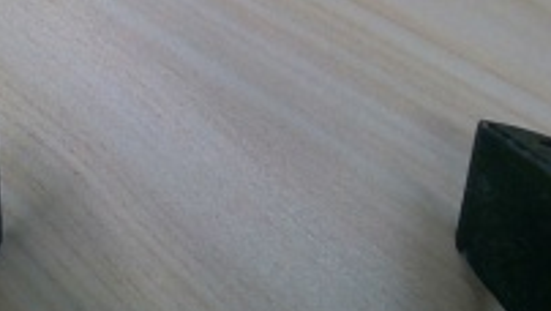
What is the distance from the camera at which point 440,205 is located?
0.371ft

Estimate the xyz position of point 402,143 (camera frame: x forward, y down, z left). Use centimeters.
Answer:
(11.7, -0.3, -2.3)

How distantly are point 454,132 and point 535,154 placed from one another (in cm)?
3.8

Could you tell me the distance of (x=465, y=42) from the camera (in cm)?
13.0

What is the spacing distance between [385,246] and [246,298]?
2.6 cm

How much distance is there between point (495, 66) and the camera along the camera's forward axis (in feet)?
0.420

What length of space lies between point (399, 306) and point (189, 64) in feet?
0.191

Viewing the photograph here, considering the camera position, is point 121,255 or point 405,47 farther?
point 405,47

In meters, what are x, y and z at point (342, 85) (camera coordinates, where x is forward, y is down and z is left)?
(0.121, -0.014, -0.013)

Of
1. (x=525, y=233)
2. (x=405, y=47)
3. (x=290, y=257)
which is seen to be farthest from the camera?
(x=405, y=47)

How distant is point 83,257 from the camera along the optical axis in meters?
0.098

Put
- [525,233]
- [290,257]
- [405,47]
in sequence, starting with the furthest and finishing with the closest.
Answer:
[405,47], [290,257], [525,233]

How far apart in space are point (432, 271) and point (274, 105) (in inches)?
1.58

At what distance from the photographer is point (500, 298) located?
0.098 meters

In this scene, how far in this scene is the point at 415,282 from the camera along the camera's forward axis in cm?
10.7

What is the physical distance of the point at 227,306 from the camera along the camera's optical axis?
0.326 feet

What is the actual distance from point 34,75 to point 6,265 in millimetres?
38

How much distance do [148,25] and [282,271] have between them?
0.056 m

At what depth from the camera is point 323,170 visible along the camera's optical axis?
0.369 feet

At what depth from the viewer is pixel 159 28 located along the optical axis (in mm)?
120

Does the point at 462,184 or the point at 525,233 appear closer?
the point at 525,233

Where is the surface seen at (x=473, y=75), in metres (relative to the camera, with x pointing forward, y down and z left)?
(0.126, -0.017, -0.039)

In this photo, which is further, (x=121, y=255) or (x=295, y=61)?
(x=295, y=61)
